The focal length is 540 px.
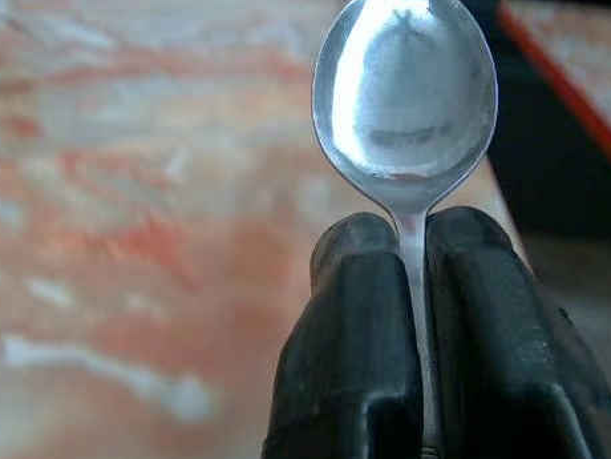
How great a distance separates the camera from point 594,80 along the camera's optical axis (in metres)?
0.485

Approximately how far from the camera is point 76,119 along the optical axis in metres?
0.324

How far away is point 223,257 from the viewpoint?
0.231 m

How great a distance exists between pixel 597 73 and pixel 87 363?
52.0cm

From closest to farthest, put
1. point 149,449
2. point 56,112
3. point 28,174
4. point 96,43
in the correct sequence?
point 149,449
point 28,174
point 56,112
point 96,43

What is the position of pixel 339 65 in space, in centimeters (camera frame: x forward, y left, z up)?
(12.4, -0.8, 3.8)

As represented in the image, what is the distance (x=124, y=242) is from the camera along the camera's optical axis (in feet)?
0.761

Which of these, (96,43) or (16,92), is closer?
(16,92)

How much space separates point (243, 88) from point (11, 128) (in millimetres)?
149

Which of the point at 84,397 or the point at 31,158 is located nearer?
the point at 84,397

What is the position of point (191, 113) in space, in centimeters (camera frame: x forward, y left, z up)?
(34.3, 7.1, 7.3)

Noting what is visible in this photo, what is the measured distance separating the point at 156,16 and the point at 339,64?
437 millimetres

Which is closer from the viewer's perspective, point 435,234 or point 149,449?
point 435,234

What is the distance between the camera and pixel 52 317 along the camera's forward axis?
19.4cm

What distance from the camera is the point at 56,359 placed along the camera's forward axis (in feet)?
0.588

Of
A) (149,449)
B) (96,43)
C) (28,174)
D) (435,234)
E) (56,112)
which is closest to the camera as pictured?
(435,234)

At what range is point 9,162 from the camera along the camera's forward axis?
0.277 meters

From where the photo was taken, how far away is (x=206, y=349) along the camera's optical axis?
189 mm

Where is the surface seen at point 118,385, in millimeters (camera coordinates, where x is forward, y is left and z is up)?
(173, 60, -50)

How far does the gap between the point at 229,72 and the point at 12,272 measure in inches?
9.57

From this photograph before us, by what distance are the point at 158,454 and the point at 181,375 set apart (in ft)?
0.093

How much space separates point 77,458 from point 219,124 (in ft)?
0.735

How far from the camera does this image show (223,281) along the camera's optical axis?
21.9cm
